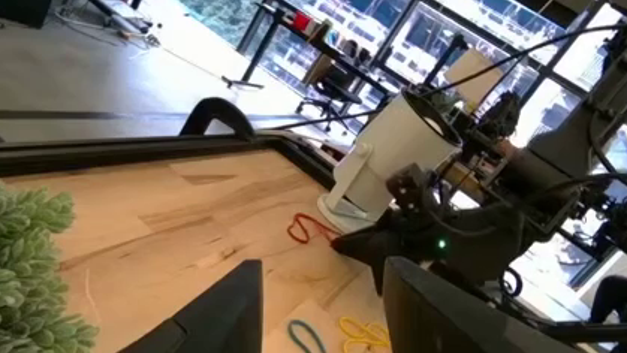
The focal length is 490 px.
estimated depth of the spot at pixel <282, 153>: 32.3 in.
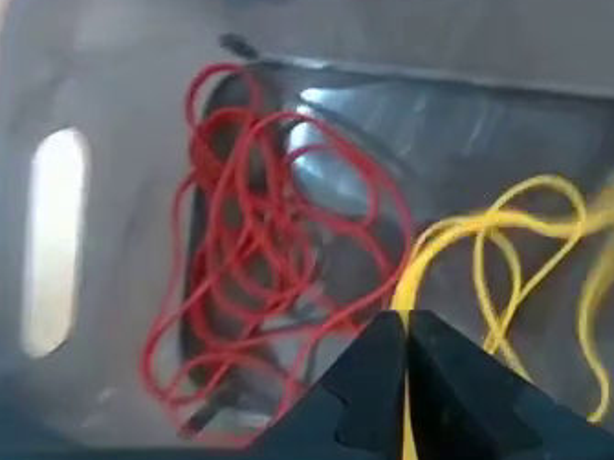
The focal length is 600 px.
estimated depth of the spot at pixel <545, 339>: 7.1 in.
